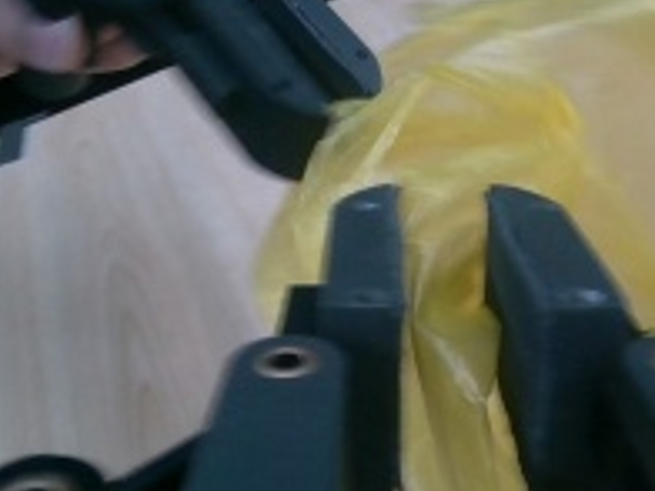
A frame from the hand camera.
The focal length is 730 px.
**Question:** What's the distance from my viewpoint to point column 553, row 372 in millimeters? Format: JSON
**Answer:** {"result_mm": 78}

**Question:** Guess how far point column 1, row 298 is from the lens. Report lengths in millimeters. Format: JSON
**Answer:** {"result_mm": 423}

**Question:** Now determine: point column 118, row 268 or point column 289, row 5, which is farther from the camera? Format: JSON
**Answer:** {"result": "point column 118, row 268"}

**Question:** Give me the depth of point column 385, row 298. Report lengths in millimeters. Format: JSON
**Answer:** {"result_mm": 80}

**Question:** Please compare point column 522, row 258 and point column 178, row 315 and say which is nearer to the camera. Format: JSON
**Answer:** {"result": "point column 522, row 258"}

**Question:** How far would I have to move to get from point column 553, row 372 to point column 289, row 5 in a straight line in millimeters? Format: JSON
**Answer:** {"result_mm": 112}

**Question:** Work out how far point column 178, row 315 is from point column 1, row 298. Report lengths in millimeters. Format: JSON
**Answer:** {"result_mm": 114}

